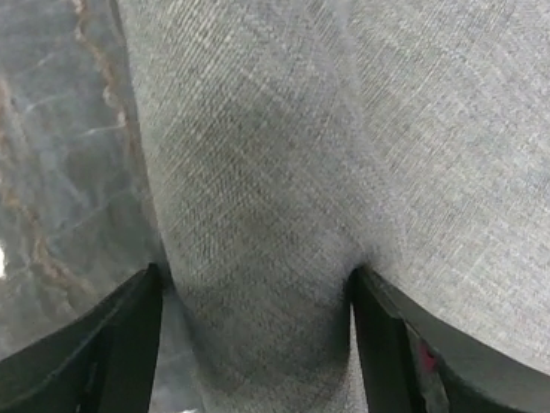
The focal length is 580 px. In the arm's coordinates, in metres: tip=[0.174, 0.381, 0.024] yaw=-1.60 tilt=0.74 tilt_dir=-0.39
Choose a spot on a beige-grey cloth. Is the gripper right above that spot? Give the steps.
Beige-grey cloth: at (427, 99)
Where the gripper would land: (256, 285)
Gap right in the picture ≈ 0.055 m
Gap up in the picture ≈ 0.047 m
Picture right, in the arm's axes = (cos(yaw), sin(yaw)) = (cos(-1.60), sin(-1.60)) = (-0.029, -1.000)
Picture up, in the arm's axes = (-sin(yaw), cos(yaw)) = (1.000, -0.029)
Move = gap right × picture right + gap up × picture up = 0.055 × (-0.029, -1.000) + 0.047 × (1.000, -0.029) = (0.045, -0.056) m
Goal = tip + move = (0.174, 0.381) + (0.045, -0.056) = (0.219, 0.325) m
Length of the move = √(0.045² + (-0.056)²) = 0.072 m
Lined up (within 0.02 m)? 0.072 ≥ 0.02, so no
